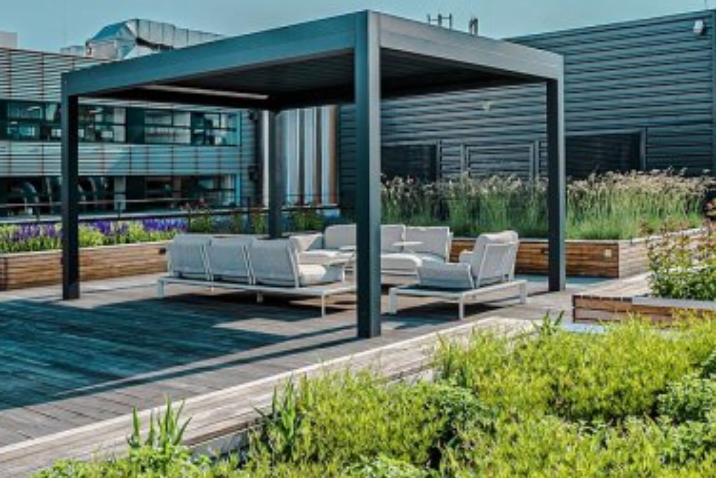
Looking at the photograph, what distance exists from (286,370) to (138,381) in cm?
103

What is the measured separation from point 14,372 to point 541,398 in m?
4.07

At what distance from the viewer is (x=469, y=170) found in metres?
18.6

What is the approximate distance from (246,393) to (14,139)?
21308 millimetres

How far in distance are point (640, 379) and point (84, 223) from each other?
424 inches

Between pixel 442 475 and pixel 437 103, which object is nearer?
pixel 442 475

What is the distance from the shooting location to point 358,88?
283 inches

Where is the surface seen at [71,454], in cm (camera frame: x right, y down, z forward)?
(-119, 90, 347)

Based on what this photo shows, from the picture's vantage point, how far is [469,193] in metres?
13.8

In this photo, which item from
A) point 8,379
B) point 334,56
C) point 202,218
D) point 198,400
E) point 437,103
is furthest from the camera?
point 437,103

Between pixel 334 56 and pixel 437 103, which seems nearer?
pixel 334 56

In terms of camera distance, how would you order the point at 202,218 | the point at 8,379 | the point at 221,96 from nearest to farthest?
the point at 8,379 < the point at 221,96 < the point at 202,218

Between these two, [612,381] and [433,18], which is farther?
[433,18]

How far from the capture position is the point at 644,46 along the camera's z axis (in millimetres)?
15833

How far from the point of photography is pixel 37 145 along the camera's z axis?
2397cm

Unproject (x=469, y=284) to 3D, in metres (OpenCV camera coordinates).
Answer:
(1.16, 0.48, 8.63)

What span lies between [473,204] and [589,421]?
9.52 meters

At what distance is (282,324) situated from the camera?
8.15m

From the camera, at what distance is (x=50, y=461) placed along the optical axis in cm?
339

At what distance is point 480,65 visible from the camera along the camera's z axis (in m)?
8.66

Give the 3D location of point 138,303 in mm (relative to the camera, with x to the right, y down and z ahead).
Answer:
(-2541, 749, 9644)

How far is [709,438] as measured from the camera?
10.6ft

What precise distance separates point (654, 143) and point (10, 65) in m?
17.4
